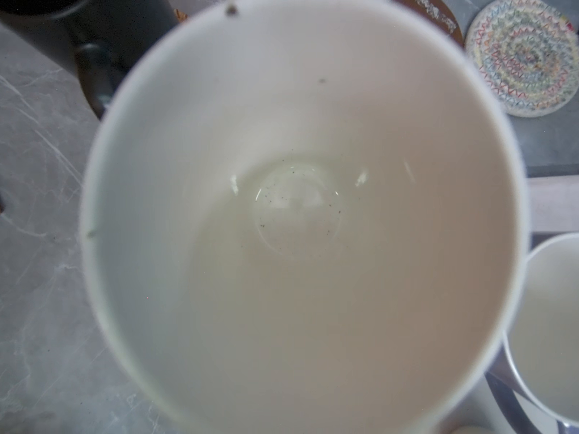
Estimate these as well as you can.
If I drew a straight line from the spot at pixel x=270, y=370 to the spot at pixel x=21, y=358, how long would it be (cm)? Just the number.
25.2

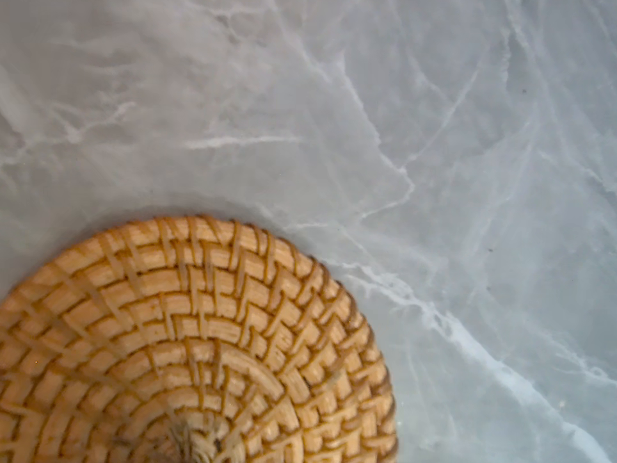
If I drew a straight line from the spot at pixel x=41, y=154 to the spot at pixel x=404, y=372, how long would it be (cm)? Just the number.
10.4

